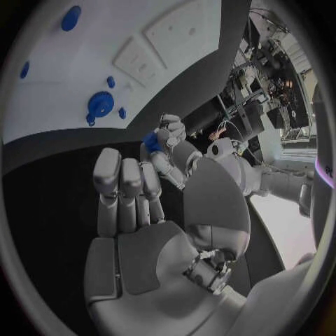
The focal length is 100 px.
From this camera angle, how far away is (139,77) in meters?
0.166

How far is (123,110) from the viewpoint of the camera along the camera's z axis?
0.758ft

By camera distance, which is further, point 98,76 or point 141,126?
point 141,126

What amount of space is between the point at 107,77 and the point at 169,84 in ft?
0.614

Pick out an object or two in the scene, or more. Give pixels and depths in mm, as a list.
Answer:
- blue gear (97,105): 153 mm

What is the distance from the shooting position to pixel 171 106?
406mm

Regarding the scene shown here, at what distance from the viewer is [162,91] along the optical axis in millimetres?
268

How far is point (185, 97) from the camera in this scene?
388mm

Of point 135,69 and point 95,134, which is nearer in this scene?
point 135,69

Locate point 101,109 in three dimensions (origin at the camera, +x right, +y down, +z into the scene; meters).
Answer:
(-0.139, -0.102, 0.163)

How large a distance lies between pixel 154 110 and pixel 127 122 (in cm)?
11.6

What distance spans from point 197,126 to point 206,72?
4.095 ft

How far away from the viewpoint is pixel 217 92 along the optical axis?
472 millimetres

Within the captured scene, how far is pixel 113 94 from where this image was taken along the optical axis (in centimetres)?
17.4

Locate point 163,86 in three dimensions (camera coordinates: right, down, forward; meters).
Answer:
(-0.005, -0.197, 0.247)

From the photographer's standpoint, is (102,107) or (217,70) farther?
(217,70)

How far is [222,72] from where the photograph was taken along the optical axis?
0.284 metres

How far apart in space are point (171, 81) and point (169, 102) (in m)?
0.122
